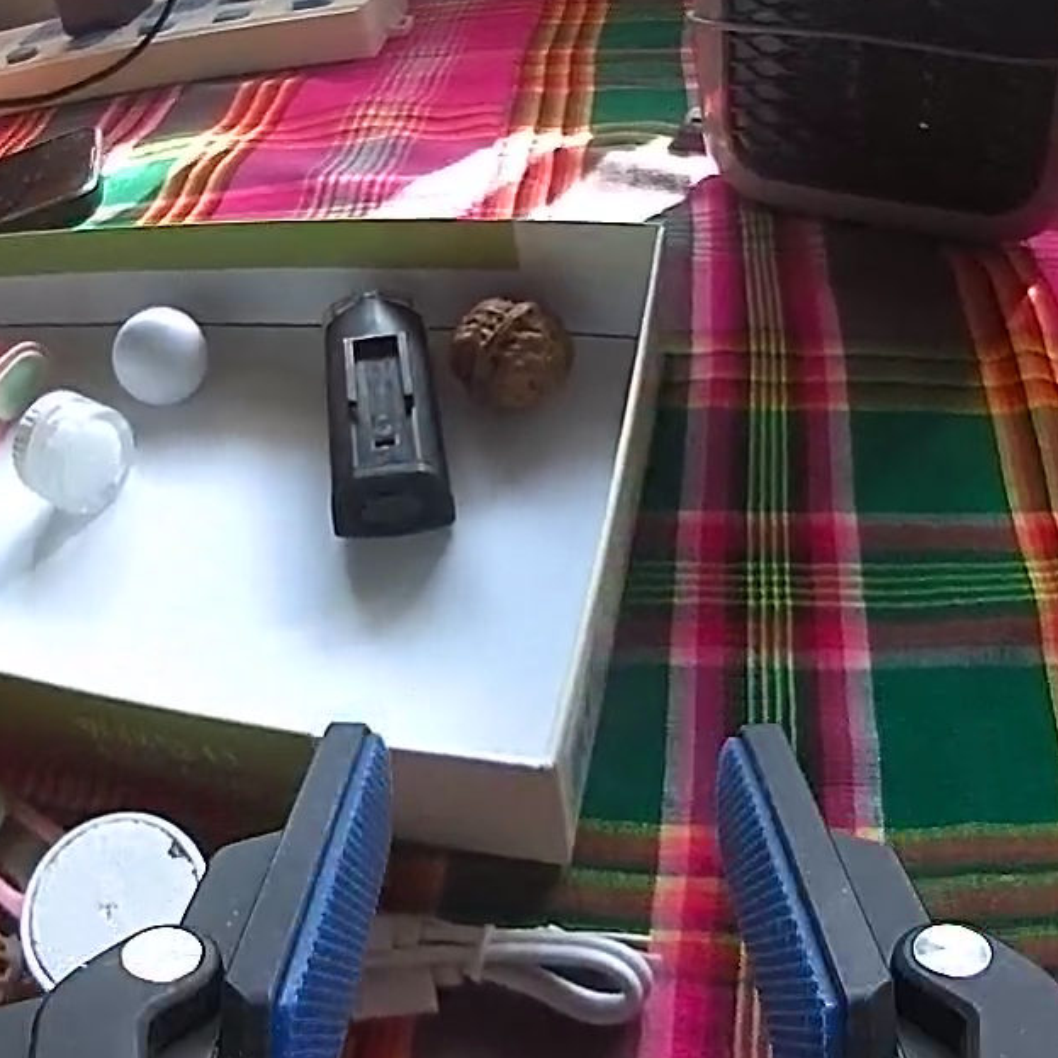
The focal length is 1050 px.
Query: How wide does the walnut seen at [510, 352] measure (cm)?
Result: Roughly 2.8 centimeters
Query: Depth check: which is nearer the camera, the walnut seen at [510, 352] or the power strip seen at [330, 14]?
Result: The walnut
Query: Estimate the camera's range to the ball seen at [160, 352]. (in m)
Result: Roughly 0.256 meters
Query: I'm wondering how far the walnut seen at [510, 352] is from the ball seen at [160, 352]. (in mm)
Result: Roughly 93 millimeters
